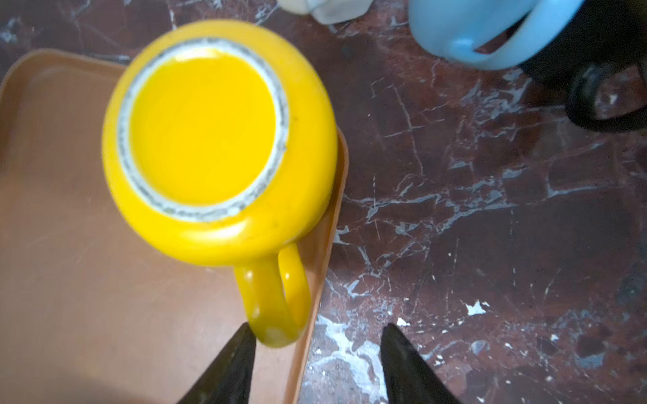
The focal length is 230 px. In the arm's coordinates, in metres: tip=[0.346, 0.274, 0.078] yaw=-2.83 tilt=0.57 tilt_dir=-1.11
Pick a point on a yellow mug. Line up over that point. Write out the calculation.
Yellow mug: pixel (210, 140)
Spot straight below the gripper: (320, 295)
Error right in the picture ≈ -0.026 m
Error up in the picture ≈ 0.065 m
Picture right, in the arm's axes = (cos(yaw), sin(yaw)) = (cos(-2.83), sin(-2.83)) = (-0.952, -0.307)
Picture up, in the arm's axes = (-sin(yaw), cos(yaw)) = (0.307, -0.952)
Move = error right × picture right + error up × picture up = -0.026 × (-0.952, -0.307) + 0.065 × (0.307, -0.952) = (0.045, -0.054) m
Goal = tip + move = (0.346, 0.274) + (0.045, -0.054) = (0.391, 0.220) m
Distance to move = √(0.045² + (-0.054)²) = 0.070 m
Lined up before the move (within 0.02 m)? 0.070 ≥ 0.02, so no
